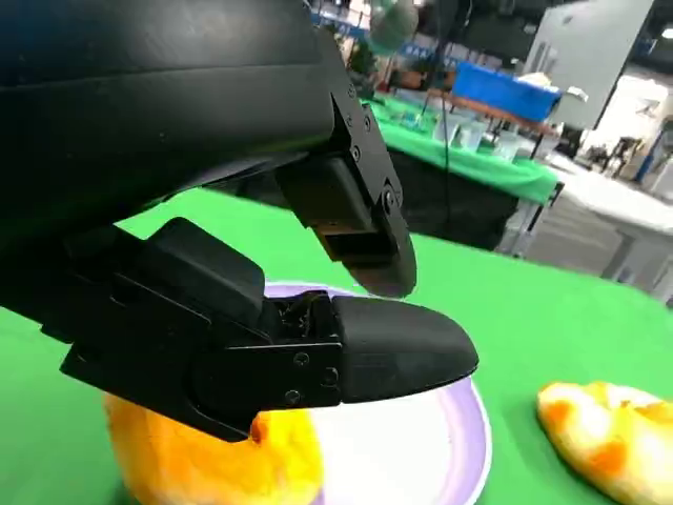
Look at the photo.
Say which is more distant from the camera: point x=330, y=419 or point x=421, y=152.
Point x=421, y=152

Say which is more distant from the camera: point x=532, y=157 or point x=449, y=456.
Point x=532, y=157

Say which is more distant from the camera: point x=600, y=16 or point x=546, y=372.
Point x=600, y=16

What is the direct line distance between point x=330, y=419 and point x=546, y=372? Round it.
About 8 inches

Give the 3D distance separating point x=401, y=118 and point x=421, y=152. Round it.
About 7 inches

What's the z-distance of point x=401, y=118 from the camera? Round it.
About 39 inches

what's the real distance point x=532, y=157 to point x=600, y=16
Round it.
About 22 inches

